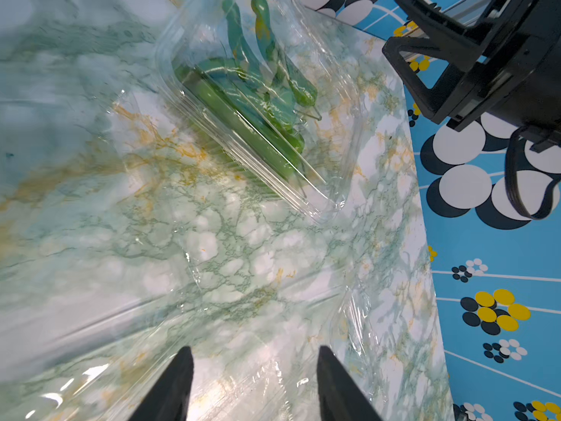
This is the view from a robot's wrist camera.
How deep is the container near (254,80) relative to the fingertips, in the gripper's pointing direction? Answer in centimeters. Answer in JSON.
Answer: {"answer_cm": 22.3}
